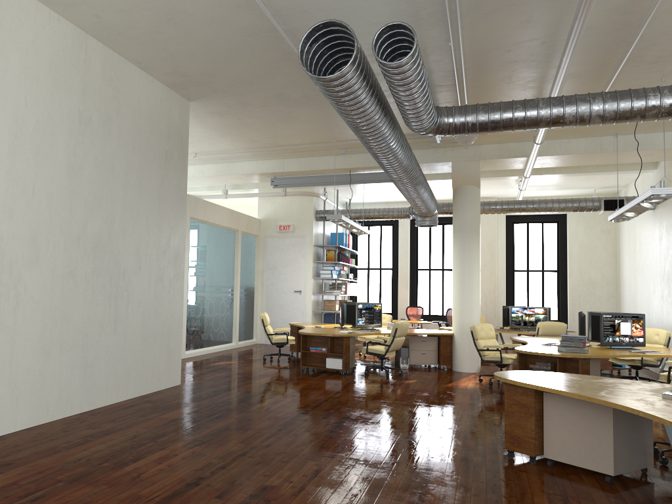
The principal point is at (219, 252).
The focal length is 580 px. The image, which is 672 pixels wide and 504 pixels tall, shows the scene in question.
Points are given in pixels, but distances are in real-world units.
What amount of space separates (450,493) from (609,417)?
5.11ft

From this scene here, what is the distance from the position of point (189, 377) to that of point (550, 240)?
20.1 metres

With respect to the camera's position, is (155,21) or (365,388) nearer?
(155,21)

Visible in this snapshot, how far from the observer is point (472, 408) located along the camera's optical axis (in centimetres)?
772

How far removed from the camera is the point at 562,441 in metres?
5.04

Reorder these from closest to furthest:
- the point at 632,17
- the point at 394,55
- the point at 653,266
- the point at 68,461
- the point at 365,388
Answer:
the point at 68,461, the point at 394,55, the point at 632,17, the point at 365,388, the point at 653,266

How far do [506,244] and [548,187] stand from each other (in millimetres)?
2493

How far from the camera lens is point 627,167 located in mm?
12566

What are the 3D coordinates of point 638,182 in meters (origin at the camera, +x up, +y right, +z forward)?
(1.66, 9.95, 13.84)

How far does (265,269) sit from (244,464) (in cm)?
1161

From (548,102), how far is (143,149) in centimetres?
492

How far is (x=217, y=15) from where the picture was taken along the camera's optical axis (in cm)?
631

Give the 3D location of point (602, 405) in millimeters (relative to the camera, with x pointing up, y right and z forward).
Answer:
(-1259, 3142, 4782)

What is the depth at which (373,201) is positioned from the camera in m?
18.7

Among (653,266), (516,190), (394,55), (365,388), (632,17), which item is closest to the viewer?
(394,55)

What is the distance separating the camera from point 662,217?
1196cm

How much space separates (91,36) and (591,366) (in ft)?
26.6

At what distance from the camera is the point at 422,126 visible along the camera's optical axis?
6602 millimetres

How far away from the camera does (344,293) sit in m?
16.9

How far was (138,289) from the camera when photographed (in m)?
7.88

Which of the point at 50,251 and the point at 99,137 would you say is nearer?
the point at 50,251

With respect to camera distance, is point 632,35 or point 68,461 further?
point 632,35

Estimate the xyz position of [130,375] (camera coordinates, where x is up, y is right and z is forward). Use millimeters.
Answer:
(-1635, -1183, 7693)
